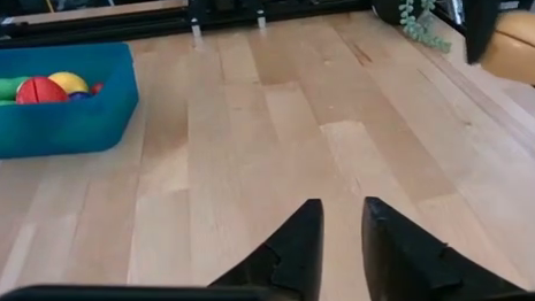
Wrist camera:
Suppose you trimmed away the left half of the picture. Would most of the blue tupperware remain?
No
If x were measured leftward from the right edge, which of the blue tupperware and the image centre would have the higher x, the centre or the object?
The object
